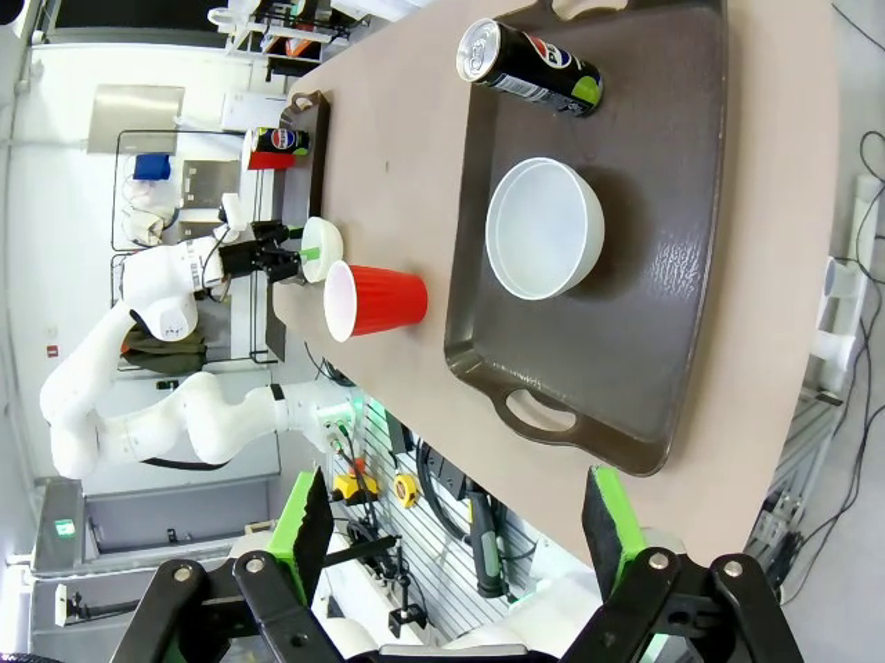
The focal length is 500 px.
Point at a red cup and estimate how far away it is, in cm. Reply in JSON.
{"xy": [367, 300], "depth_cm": 57.1}
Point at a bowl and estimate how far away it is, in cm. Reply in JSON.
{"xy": [545, 221], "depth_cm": 43.0}
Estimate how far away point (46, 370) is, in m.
3.39
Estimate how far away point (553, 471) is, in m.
0.46
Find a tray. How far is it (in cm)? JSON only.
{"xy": [603, 351], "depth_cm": 40.3}
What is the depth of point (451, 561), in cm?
89.4
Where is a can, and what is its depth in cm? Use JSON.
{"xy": [502, 58], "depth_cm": 31.1}
